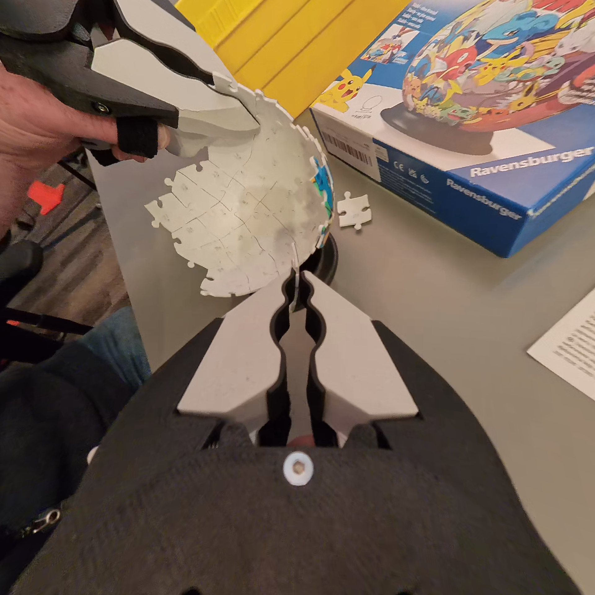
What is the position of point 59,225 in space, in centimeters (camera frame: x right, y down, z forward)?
(-235.8, -71.6, 247.2)

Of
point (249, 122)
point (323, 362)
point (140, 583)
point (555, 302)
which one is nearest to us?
point (140, 583)

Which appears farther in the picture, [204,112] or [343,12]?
[343,12]

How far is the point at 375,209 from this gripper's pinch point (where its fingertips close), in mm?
104

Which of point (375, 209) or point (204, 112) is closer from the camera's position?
point (204, 112)

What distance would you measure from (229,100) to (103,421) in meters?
0.29

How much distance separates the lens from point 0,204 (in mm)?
197

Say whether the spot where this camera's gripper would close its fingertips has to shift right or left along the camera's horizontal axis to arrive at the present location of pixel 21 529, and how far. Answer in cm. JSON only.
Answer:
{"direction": "left", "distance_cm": 16.1}

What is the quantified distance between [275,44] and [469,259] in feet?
0.85

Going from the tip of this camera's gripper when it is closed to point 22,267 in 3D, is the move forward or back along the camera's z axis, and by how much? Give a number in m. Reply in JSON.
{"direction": "forward", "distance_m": 0.149}

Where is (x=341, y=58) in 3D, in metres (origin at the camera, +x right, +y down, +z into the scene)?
(0.049, -0.264, 0.275)

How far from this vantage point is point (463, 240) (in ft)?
0.56

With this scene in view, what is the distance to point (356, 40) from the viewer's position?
27.0 centimetres

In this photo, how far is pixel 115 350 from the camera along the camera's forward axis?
298 millimetres

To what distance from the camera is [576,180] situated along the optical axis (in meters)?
0.12

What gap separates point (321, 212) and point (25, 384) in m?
0.31

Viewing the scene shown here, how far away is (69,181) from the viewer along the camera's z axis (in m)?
2.76

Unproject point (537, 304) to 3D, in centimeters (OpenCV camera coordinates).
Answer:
(13.6, 0.4, 14.2)

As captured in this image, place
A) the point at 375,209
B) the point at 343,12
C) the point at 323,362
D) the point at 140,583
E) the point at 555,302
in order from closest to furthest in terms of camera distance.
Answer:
the point at 140,583 → the point at 323,362 → the point at 555,302 → the point at 375,209 → the point at 343,12

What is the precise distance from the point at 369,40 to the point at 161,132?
27.5 cm

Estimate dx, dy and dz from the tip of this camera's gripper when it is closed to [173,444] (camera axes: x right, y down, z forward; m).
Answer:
(-0.029, 0.048, -0.096)

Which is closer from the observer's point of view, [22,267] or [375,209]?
[375,209]

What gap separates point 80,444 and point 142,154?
230 mm

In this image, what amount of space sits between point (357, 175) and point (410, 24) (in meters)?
0.11

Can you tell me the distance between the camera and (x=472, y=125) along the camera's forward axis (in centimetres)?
14.5

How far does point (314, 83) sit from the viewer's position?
0.28 meters

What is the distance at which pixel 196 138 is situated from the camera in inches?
6.95
